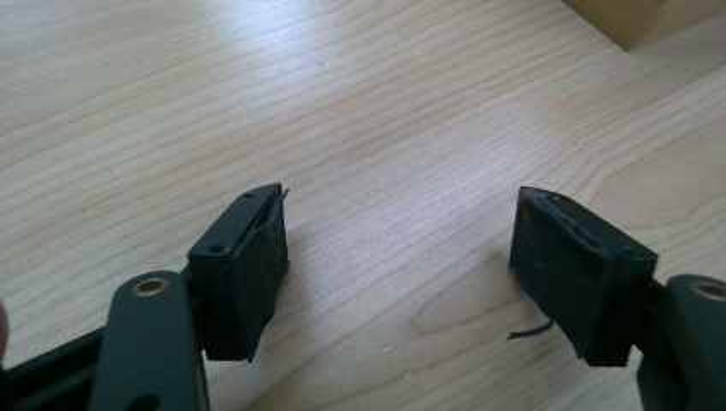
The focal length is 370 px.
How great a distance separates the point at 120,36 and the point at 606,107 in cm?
19.3

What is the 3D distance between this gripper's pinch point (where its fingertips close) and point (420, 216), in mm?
8

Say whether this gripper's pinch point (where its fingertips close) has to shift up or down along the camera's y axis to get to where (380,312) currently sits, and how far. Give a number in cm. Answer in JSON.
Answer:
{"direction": "down", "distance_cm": 2.2}

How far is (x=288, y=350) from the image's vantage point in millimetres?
95

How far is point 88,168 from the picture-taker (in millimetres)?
122

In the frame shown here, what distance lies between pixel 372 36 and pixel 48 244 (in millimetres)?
133

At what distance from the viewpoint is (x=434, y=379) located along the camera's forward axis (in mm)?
92

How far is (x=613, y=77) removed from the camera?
0.460 ft

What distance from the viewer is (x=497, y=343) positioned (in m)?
0.096

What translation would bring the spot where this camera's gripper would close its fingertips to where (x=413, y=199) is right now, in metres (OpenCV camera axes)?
(0.006, -0.008, 0.004)

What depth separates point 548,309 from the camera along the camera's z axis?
7.8 centimetres

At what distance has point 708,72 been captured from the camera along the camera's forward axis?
0.140m

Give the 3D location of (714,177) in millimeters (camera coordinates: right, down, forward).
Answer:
(115, -9, 120)

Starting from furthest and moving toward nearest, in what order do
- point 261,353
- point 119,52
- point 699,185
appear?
point 119,52
point 699,185
point 261,353

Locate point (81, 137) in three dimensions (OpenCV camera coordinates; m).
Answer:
(-0.097, -0.023, 0.128)

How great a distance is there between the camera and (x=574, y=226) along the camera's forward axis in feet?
0.232

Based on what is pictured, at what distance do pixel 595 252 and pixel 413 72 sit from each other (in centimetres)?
10.0

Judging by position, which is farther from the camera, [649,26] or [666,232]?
[649,26]

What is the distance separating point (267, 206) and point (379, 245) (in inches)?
1.46

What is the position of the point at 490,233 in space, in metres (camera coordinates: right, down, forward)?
(0.039, 0.009, 0.111)

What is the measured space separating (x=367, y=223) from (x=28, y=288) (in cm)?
9.7

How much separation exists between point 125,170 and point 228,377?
76 millimetres

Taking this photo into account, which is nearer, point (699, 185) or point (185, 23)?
point (699, 185)

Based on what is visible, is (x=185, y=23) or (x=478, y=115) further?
(x=185, y=23)

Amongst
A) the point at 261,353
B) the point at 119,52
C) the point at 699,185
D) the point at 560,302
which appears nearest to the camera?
the point at 560,302

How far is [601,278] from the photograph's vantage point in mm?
63

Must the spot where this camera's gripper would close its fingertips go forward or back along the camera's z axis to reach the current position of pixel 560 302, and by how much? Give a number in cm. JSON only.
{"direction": "back", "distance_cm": 3.9}
